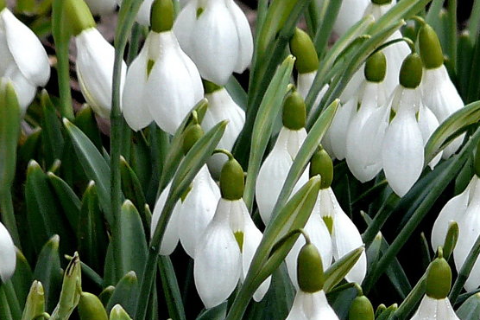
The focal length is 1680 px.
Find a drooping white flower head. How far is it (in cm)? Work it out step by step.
Position in the image: (227, 243)
Edges: (219, 303), (236, 161)
Size in pixels = √((236 - 219)² + (303 - 161)²) = 143 px
True size ≈ 2.9 cm
Distance = focal length × true size / size in pixels = 1680 × 2.9 / 143 = 34.1 cm
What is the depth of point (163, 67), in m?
0.361
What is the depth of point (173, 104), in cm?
36.4
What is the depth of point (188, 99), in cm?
36.5
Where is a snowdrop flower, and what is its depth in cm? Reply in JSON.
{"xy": [472, 214], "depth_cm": 36.0}
